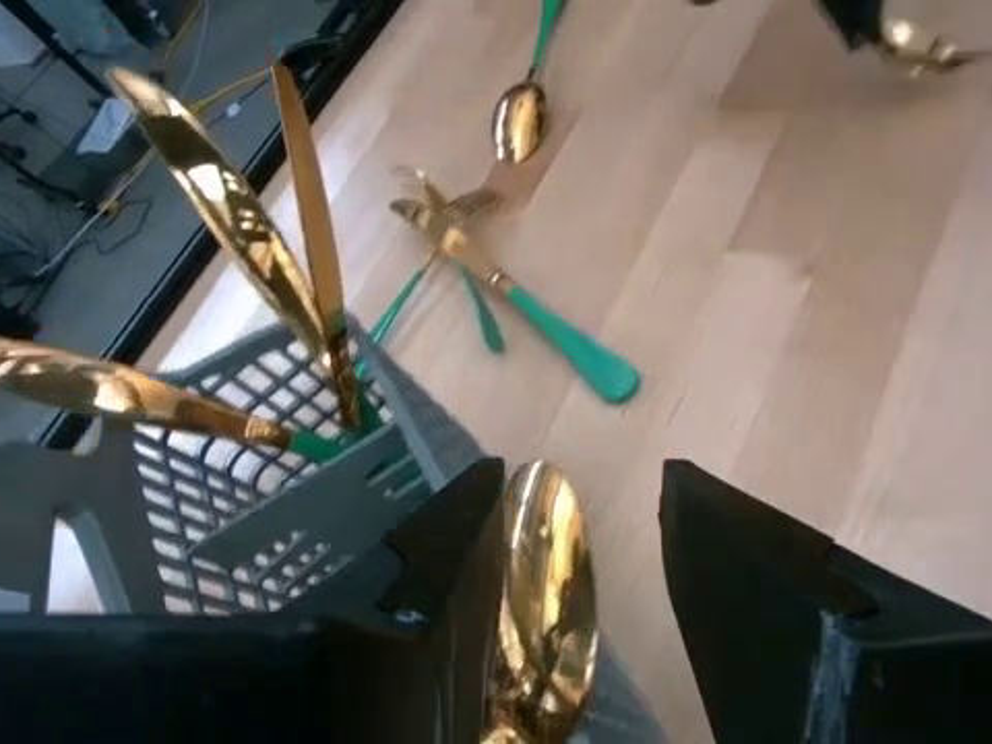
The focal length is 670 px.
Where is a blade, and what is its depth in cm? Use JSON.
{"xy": [218, 189], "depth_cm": 22.9}
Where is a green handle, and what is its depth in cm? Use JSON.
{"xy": [608, 373], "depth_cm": 34.2}
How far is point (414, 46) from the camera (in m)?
0.618
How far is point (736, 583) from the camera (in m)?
0.074
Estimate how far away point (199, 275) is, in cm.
57.9
